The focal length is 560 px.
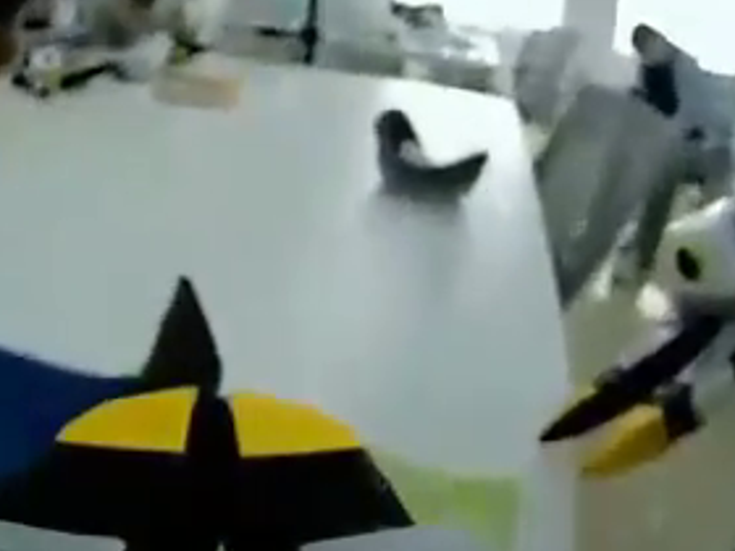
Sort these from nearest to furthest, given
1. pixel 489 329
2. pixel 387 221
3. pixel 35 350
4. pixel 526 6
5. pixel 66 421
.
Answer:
pixel 66 421 → pixel 35 350 → pixel 489 329 → pixel 387 221 → pixel 526 6

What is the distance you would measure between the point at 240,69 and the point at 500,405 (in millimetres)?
1410

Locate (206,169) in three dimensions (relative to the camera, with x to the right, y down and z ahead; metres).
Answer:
(-0.219, -0.144, 0.726)

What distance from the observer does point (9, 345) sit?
13.10 inches

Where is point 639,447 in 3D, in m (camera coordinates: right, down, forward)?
(0.162, 0.105, 0.287)

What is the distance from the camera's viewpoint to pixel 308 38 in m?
2.015

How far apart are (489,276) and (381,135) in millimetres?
287

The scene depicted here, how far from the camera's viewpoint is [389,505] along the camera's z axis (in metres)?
0.080

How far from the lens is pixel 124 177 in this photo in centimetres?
65.3

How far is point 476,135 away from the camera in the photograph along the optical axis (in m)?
1.162

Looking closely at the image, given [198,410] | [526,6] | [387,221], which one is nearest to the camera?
[198,410]

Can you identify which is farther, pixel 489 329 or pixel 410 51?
pixel 410 51

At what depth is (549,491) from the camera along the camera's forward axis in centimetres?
32.3

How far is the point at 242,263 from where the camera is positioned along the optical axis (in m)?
0.517

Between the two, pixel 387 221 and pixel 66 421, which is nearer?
pixel 66 421

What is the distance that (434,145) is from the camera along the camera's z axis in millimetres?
1022

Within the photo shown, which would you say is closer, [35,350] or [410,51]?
[35,350]

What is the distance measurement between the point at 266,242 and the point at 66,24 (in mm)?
2941

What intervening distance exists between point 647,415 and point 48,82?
116.4 cm

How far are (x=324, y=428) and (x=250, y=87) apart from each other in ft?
4.349

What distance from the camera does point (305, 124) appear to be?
1.033 metres

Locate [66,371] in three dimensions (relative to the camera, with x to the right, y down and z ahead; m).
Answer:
(-0.186, 0.070, 0.319)

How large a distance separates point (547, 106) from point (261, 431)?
173.37 inches
